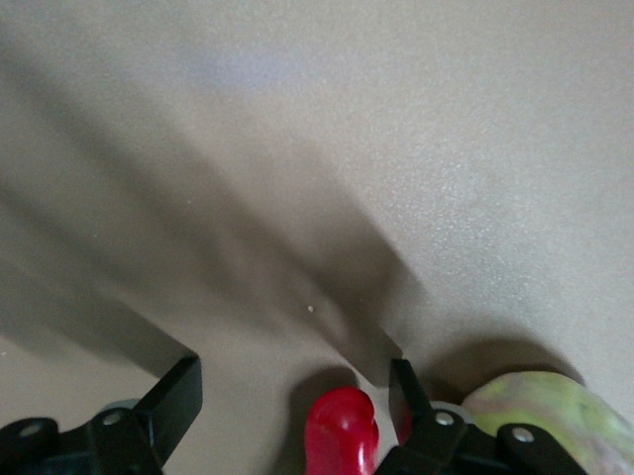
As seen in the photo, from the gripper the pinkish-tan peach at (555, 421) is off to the right.
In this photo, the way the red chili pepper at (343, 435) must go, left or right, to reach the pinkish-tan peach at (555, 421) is right.
